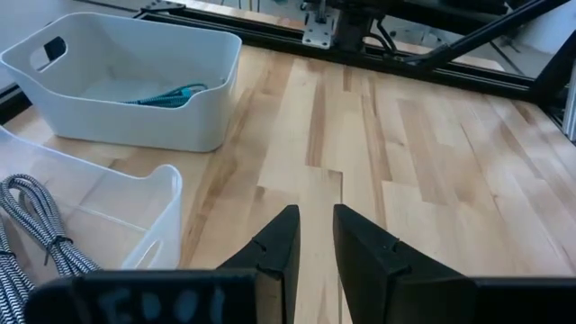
depth order the spot at pixel column 211, row 169 vs the spot at pixel column 287, row 134 - farther: The spot at pixel column 287, row 134.
farther from camera (the spot at pixel column 227, row 119 vs the spot at pixel column 108, row 202): The spot at pixel column 227, row 119.
the spot at pixel column 199, row 104/the spot at pixel column 107, row 246 closer to camera: The spot at pixel column 107, row 246.
the spot at pixel column 319, row 250 camera depth: 0.25 m.
true distance the spot at pixel column 287, row 134 to the spot at pixel column 107, row 246: 0.21 m.
true distance the spot at pixel column 319, row 250 to the spot at pixel column 108, row 202: 0.18 m.
est. distance the spot at pixel column 211, row 169 to the spot at pixel column 199, row 104: 0.07 m.
